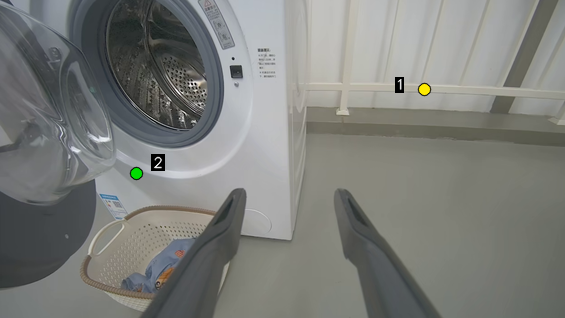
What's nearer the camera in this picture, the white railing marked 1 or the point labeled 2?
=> The point labeled 2
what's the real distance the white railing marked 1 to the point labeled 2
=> 1.215 m
